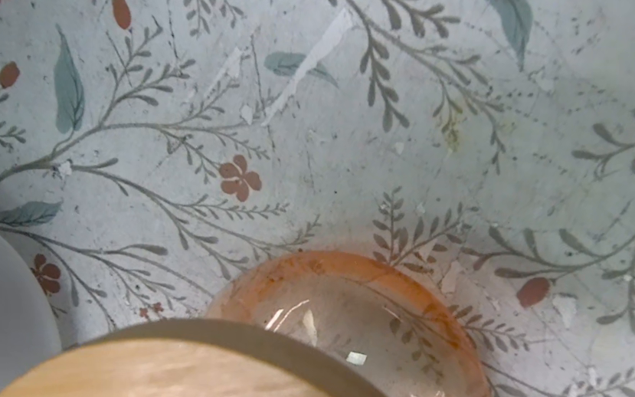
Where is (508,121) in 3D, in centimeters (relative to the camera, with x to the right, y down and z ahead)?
(5.8, -2.1, 15.3)

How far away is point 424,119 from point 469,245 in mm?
39

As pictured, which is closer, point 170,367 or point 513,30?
point 170,367

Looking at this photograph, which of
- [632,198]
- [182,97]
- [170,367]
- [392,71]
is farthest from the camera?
[182,97]

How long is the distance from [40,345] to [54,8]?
107mm

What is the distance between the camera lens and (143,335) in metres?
0.077

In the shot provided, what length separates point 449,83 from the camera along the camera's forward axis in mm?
158

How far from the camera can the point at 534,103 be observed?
0.492ft

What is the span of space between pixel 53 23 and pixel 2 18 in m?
0.020

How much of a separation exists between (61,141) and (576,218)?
0.578 feet

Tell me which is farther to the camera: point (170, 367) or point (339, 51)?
point (339, 51)

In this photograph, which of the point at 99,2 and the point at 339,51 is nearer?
the point at 339,51

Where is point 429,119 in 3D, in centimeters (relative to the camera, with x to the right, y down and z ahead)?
(3.5, -2.2, 16.0)

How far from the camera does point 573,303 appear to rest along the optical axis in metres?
0.148

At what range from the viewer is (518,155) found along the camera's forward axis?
0.498 feet

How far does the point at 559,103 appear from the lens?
148mm

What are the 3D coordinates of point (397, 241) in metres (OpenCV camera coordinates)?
(0.026, 0.014, 0.165)

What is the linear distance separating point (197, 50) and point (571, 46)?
0.381 feet

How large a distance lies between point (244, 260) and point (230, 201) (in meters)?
0.019

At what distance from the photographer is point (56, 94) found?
20.2 cm

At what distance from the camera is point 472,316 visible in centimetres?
15.8

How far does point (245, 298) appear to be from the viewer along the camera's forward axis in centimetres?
17.5

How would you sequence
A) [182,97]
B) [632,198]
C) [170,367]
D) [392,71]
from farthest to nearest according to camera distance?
1. [182,97]
2. [392,71]
3. [632,198]
4. [170,367]
